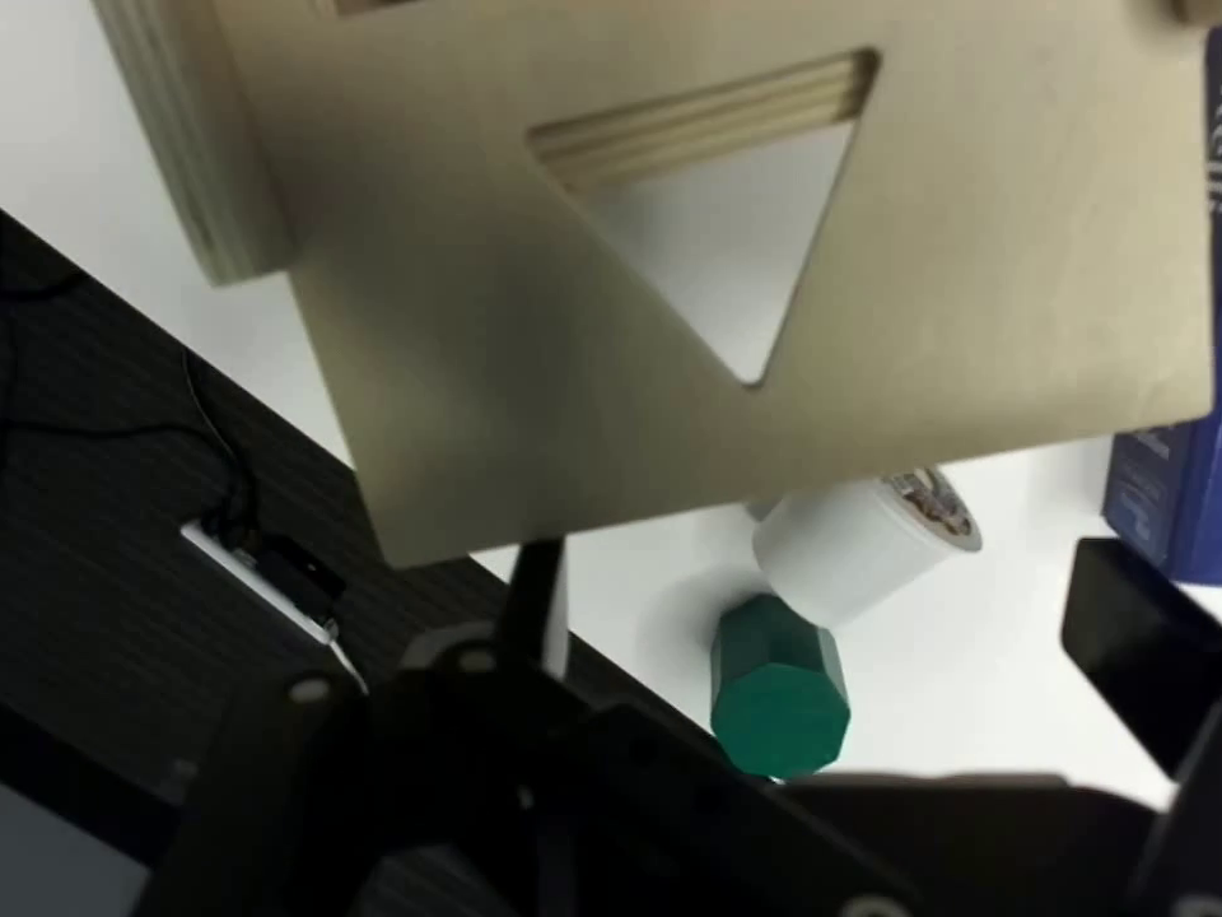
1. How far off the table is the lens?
0.262 metres
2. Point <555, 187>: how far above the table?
0.127 metres
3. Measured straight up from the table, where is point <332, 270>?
0.129 metres
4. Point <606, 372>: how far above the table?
0.127 metres
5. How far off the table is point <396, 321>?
0.128 metres
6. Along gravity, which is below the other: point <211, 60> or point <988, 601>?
Point <988, 601>
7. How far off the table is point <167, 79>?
0.140 metres
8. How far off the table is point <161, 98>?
0.141 metres
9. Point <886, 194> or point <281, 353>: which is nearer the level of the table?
Point <281, 353>
